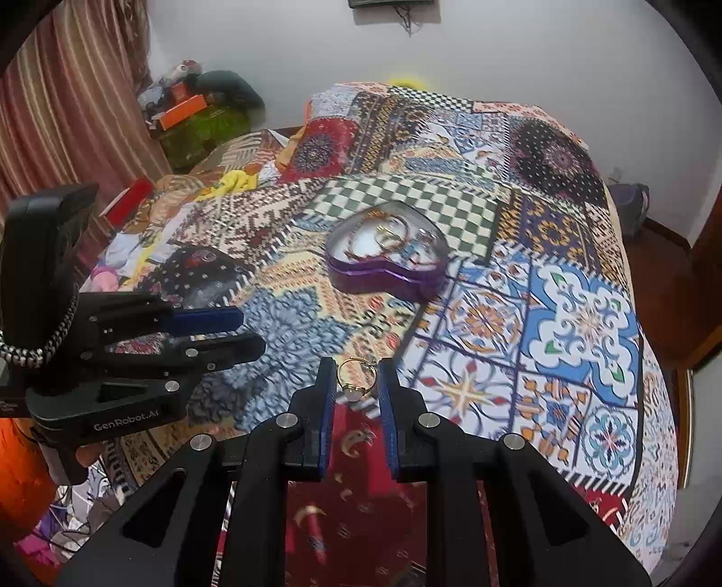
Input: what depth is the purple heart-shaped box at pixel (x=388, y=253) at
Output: 22.5 cm
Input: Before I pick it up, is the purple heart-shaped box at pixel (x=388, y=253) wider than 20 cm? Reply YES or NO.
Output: NO
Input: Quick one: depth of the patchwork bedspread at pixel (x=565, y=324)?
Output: 18.2 cm
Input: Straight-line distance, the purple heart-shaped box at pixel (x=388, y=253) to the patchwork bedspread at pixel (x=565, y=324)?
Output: 16.5 cm
